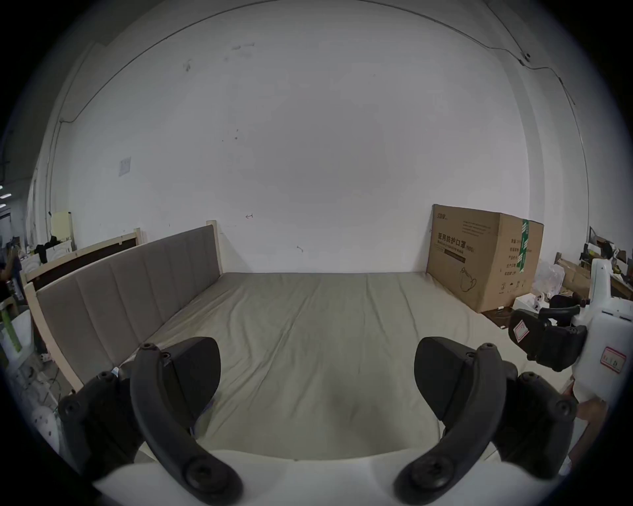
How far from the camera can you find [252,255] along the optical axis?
4.080 ft

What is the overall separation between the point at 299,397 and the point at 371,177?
1.165 m

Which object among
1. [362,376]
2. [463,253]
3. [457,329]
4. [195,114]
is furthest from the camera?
[195,114]

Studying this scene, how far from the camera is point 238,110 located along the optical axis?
0.957m

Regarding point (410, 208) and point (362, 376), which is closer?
point (362, 376)

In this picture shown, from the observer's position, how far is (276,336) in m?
0.628

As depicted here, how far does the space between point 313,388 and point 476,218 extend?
102.9 cm

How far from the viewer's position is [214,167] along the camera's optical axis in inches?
42.22

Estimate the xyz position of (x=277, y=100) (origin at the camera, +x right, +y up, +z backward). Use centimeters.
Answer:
(-25.9, 100.4, -94.6)

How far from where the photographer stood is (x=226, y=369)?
455 millimetres

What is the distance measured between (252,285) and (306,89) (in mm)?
1316

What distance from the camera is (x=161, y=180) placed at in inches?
42.39

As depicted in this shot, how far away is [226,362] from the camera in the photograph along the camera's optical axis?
484mm

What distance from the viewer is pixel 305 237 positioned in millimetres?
1204

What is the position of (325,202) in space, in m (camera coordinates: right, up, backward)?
(0.052, 0.323, -1.139)

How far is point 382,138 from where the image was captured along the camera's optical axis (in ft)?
3.291

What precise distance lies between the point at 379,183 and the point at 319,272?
27.76 inches

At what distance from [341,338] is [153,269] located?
0.816 metres

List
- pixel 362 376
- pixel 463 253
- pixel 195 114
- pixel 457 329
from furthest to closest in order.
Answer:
pixel 195 114 > pixel 463 253 > pixel 457 329 > pixel 362 376

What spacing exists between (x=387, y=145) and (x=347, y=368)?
1.218m

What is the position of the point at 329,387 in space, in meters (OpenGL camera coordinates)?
(0.033, -0.359, -0.421)

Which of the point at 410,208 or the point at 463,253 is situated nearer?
the point at 463,253
